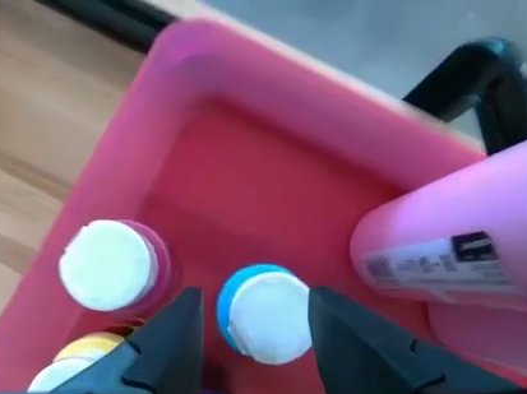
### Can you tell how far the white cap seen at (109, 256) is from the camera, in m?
0.123 m.

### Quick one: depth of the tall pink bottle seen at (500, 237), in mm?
105 mm.

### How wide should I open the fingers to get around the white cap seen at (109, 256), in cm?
2.6 cm.

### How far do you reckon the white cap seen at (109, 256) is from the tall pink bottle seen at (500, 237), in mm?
107 mm.

